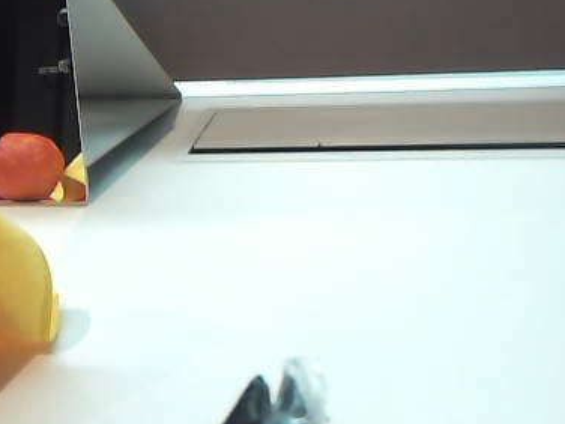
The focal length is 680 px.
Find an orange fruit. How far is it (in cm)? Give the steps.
Location: (26, 163)
Opposite edges: (24, 133), (24, 199)
Span in the image = 199 − 133 = 66 px
Physical span ≈ 5.5 cm
Depth = focal length × physical span / span in the image = 680 × 5.5 / 66 = 56.7 cm
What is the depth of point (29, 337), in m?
0.401
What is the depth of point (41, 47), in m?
0.539
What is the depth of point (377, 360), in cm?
37.5
